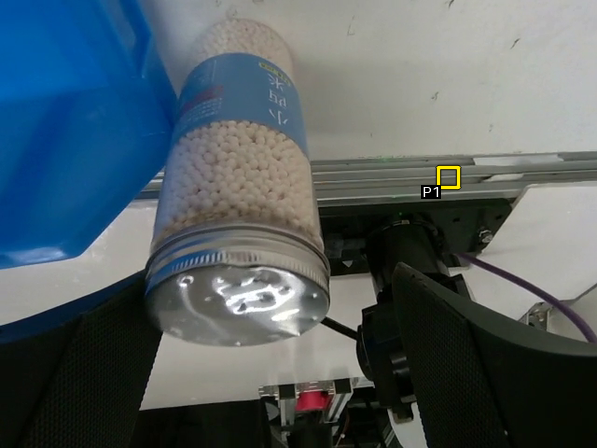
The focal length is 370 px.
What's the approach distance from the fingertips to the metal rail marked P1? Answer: Approx. 14.3 centimetres
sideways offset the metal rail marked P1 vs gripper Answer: 12.9 centimetres to the right
